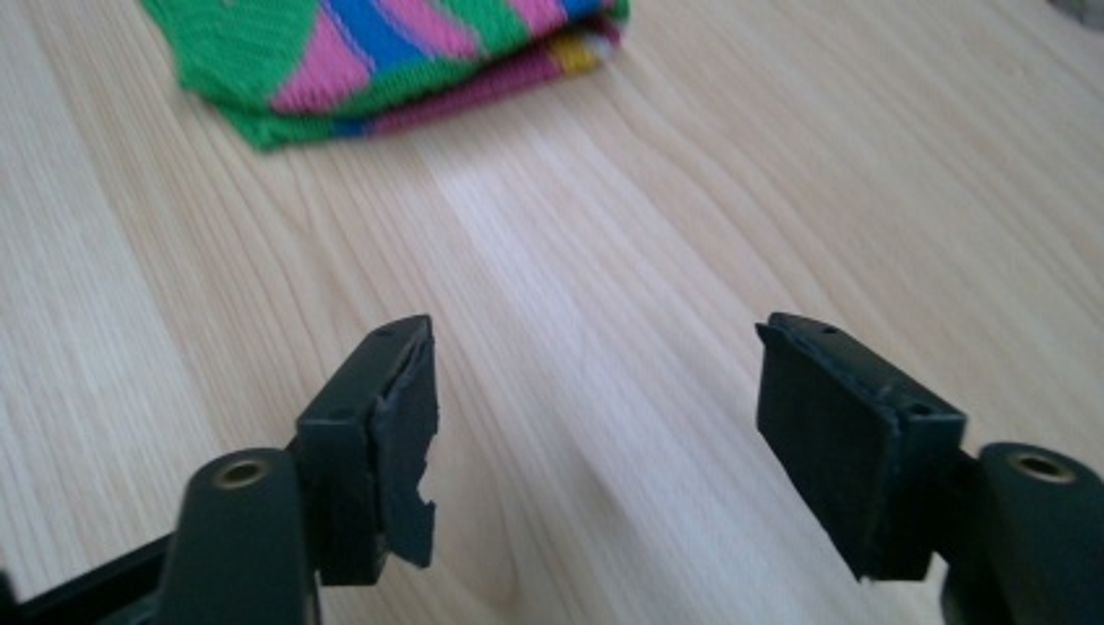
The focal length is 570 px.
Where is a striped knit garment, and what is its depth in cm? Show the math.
Position in the image: (316, 71)
Edges: (178, 74), (568, 74)
Span in pixels = 568 - 178 = 390 px
True span ≈ 11.6 cm
Depth = focal length · true span / span in pixels = 570 · 11.6 / 390 = 17.0 cm
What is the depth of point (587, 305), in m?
0.16
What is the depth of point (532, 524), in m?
0.13
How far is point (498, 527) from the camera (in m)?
0.13
